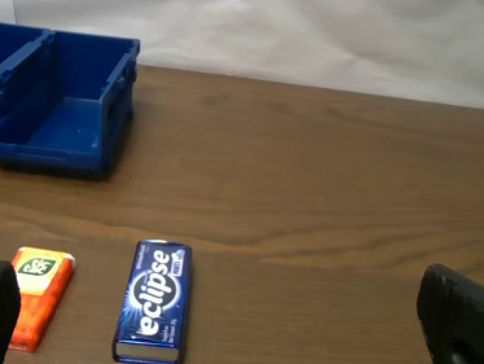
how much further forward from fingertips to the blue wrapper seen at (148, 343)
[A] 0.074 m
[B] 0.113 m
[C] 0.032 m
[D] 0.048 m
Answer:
A
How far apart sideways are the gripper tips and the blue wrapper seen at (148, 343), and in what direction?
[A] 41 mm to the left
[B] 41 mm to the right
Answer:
A
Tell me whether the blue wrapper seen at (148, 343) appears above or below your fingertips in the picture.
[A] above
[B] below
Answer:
B
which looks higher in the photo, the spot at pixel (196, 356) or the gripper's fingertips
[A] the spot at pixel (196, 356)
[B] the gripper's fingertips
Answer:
B
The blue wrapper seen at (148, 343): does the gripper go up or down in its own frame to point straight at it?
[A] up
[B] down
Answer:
B
